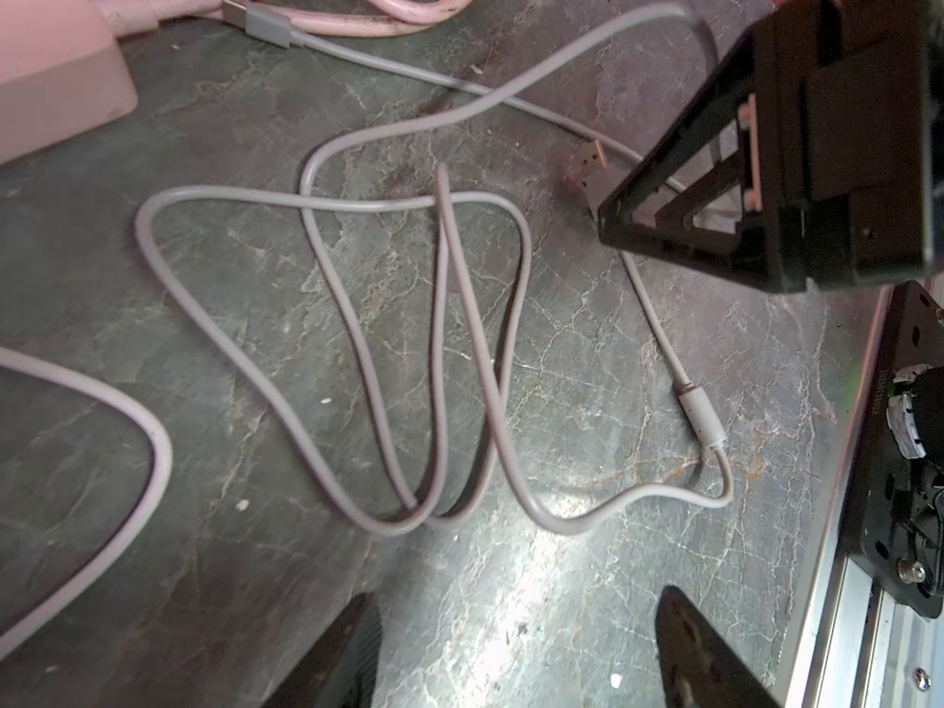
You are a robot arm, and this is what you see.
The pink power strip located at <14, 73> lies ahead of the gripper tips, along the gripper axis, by 77 millimeters.
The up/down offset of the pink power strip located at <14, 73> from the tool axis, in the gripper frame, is 100 millimeters up.
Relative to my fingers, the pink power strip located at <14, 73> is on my left.
